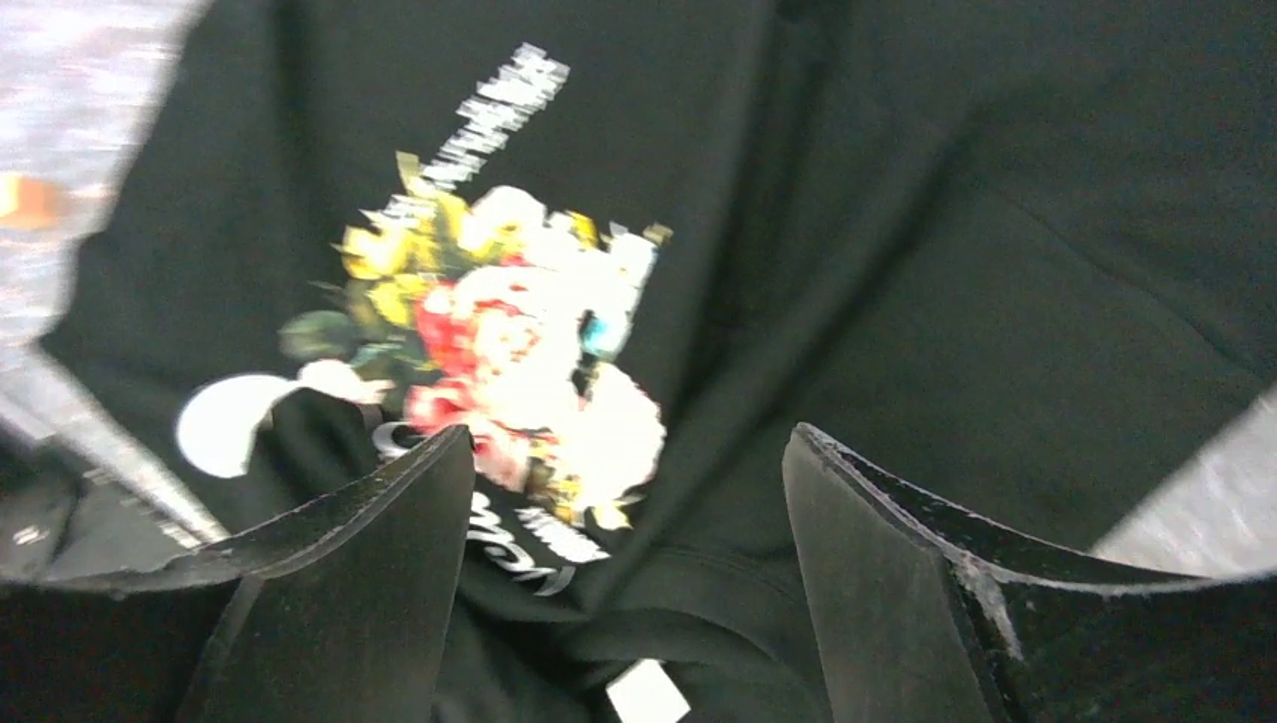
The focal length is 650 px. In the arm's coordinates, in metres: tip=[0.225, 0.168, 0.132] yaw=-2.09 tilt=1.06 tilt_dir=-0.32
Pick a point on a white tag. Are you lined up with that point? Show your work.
White tag: pixel (645, 696)
Spot straight below the gripper: (730, 444)
Gap right in the image ≈ -0.038 m
Gap up in the image ≈ -0.101 m
Image right, in the arm's axes = (cos(yaw), sin(yaw)) = (cos(-2.09), sin(-2.09)) = (-0.496, -0.868)
Image up, in the arm's axes = (-sin(yaw), cos(yaw)) = (0.868, -0.496)
Move = gap right × image right + gap up × image up = -0.038 × (-0.496, -0.868) + (-0.101) × (0.868, -0.496) = (-0.069, 0.083) m
Goal = tip + move = (0.225, 0.168) + (-0.069, 0.083) = (0.156, 0.251) m
Length of the move = √((-0.069)² + 0.083²) = 0.108 m
Lined up (within 0.02 m)? 0.108 ≥ 0.02, so no
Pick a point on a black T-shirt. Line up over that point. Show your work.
Black T-shirt: pixel (937, 195)
Spot straight below the gripper: (730, 444)
Gap right in the image ≈ 0.081 m
Gap up in the image ≈ 0.092 m
Image right, in the arm's axes = (cos(yaw), sin(yaw)) = (cos(-2.09), sin(-2.09)) = (-0.496, -0.868)
Image up, in the arm's axes = (-sin(yaw), cos(yaw)) = (0.868, -0.496)
Move = gap right × image right + gap up × image up = 0.081 × (-0.496, -0.868) + 0.092 × (0.868, -0.496) = (0.040, -0.116) m
Goal = tip + move = (0.225, 0.168) + (0.040, -0.116) = (0.265, 0.052) m
Length of the move = √(0.040² + (-0.116)²) = 0.123 m
Already lined up (within 0.02 m)? 0.123 ≥ 0.02, so no
